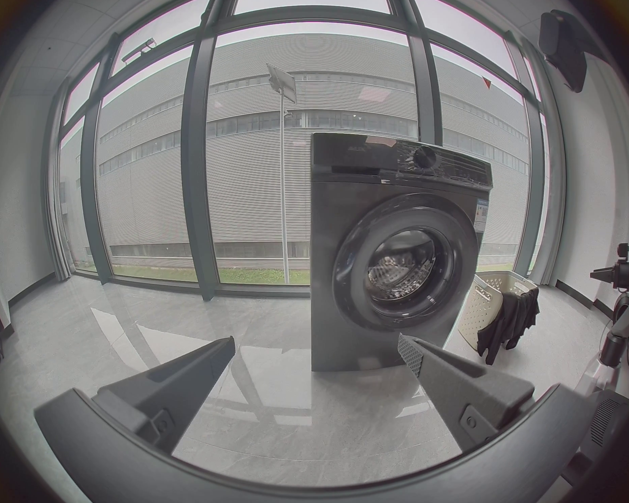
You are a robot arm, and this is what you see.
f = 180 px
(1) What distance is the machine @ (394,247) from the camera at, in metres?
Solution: 0.516 metres
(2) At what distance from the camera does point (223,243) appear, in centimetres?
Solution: 114.4 centimetres
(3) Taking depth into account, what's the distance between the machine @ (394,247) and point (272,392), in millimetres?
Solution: 683 millimetres
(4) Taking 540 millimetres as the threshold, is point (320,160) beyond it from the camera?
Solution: no
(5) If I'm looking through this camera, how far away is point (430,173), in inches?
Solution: 15.3 inches
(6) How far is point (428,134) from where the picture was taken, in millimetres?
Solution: 828 millimetres
